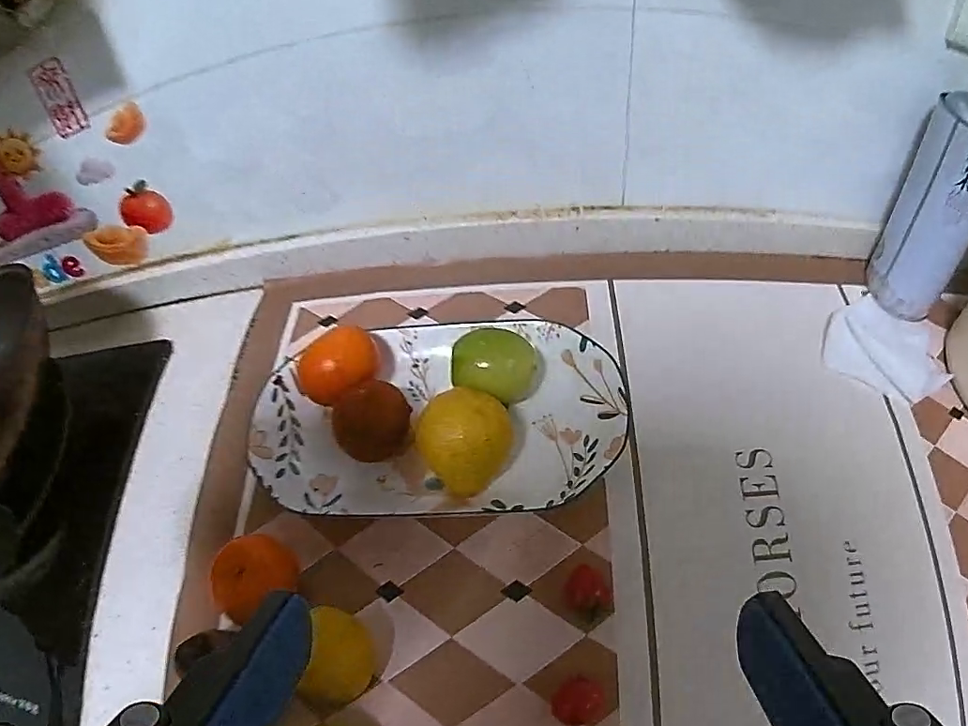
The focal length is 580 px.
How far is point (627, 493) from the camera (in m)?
0.392
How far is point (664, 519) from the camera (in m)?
0.380
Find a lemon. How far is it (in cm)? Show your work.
Location: (466, 432)
Opposite edges: (435, 396), (496, 475)
Apparent span = √((496 - 435)² + (475 - 396)²) = 100 px
True span ≈ 6.3 cm
Depth = focal length · true span / apparent span = 580 · 6.3 / 100 = 36.5 cm
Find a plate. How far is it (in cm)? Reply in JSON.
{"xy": [575, 415], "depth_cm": 41.5}
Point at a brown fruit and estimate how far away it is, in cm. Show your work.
Location: (372, 415)
Opposite edges: (371, 379), (371, 461)
Apparent span = 461 - 379 = 82 px
True span ≈ 5.5 cm
Depth = focal length · true span / apparent span = 580 · 5.5 / 82 = 38.9 cm
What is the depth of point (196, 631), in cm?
35.1
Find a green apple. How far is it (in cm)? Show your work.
Location: (491, 361)
Opposite edges: (453, 347), (534, 377)
Apparent span = √((534 - 453)² + (377 - 347)²) = 86 px
True span ≈ 5.9 cm
Depth = focal length · true span / apparent span = 580 · 5.9 / 86 = 39.8 cm
